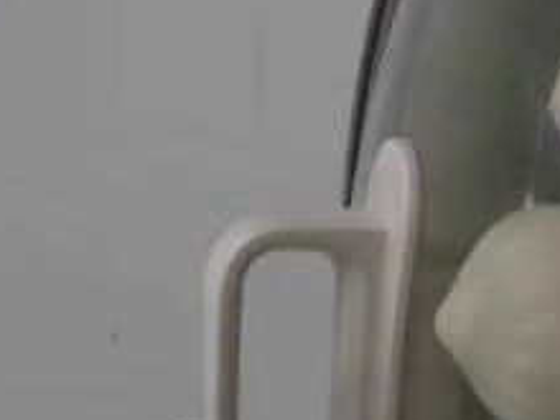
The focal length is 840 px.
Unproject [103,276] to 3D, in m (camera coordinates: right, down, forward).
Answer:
(-0.111, 0.041, 0.511)

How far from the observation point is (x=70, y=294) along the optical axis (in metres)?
0.508

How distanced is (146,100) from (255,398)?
19.9 centimetres

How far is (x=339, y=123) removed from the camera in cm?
52.4

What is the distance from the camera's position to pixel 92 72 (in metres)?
0.497

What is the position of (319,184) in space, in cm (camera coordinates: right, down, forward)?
(2.2, -1.5, 52.3)

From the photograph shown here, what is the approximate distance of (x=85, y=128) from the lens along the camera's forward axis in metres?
0.499

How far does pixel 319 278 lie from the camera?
0.529 m

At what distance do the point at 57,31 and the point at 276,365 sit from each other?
246 millimetres

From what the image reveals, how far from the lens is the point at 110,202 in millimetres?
506

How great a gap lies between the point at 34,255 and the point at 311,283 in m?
0.173

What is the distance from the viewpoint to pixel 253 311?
526 mm

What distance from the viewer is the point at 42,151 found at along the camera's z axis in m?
0.496

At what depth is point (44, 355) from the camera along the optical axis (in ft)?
1.672

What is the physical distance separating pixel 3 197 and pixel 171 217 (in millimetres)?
103

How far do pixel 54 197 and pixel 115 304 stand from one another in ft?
0.251

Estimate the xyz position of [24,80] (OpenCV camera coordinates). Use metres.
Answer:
(-0.154, -0.078, 0.490)
